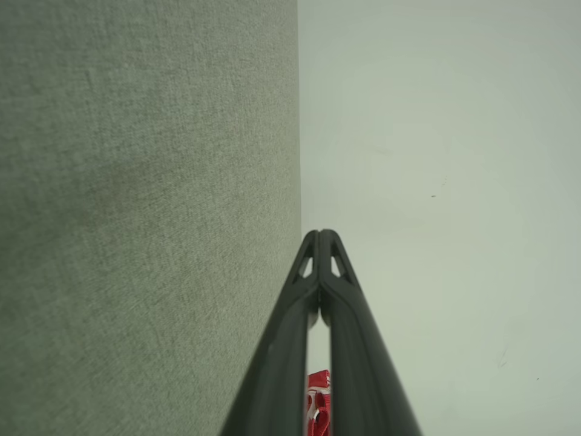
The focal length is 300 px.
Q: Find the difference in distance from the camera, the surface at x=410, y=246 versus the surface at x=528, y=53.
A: 11.7 centimetres
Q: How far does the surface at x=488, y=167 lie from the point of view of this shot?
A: 36.0 centimetres
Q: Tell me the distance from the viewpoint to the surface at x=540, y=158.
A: 34.1 centimetres
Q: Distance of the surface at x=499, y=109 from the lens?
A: 33.7 centimetres
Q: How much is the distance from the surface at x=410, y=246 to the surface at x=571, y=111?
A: 26.5 centimetres
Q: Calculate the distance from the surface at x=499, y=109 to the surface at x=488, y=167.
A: 7.3 centimetres
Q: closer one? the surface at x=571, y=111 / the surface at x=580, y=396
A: The surface at x=571, y=111
